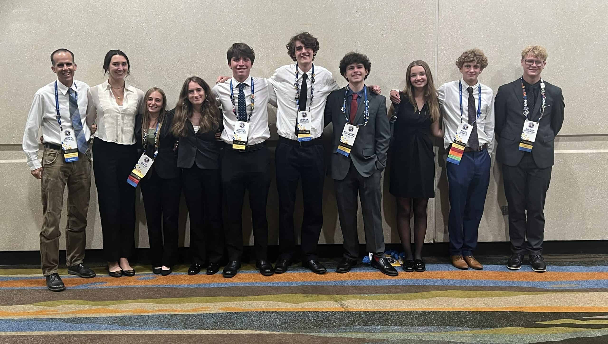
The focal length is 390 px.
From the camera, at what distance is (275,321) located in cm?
241

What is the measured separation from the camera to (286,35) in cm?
363

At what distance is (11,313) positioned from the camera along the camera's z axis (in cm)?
260

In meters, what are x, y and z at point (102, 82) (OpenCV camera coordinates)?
(-1.88, -0.83, 3.64)

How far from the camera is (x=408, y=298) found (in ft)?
8.96

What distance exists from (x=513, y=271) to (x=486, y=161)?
0.95 metres

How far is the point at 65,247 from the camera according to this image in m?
3.66

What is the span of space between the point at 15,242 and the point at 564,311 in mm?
4535

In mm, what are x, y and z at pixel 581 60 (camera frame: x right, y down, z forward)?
(2587, -1044, 3650)

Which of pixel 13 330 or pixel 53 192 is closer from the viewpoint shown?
pixel 13 330

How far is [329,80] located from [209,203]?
4.69 ft

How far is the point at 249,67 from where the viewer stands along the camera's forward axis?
10.4 ft

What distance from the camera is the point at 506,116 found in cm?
340

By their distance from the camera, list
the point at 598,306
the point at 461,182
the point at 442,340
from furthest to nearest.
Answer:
the point at 461,182 > the point at 598,306 > the point at 442,340

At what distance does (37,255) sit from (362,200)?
10.2 ft

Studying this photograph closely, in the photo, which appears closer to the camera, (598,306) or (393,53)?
(598,306)

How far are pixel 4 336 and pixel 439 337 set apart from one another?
8.31 feet

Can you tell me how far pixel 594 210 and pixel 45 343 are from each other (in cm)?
453

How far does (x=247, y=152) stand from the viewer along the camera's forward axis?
3.13m

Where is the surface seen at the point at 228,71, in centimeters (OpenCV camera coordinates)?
(-71, -94, 363)

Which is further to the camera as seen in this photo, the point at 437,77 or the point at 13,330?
the point at 437,77

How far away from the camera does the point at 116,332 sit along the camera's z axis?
2.32 metres

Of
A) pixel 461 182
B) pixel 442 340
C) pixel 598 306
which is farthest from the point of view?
pixel 461 182
